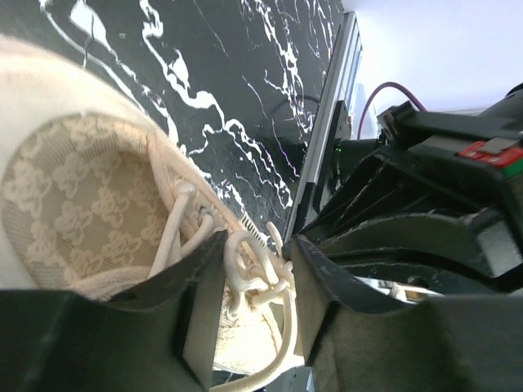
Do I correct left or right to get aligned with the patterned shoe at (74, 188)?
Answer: left
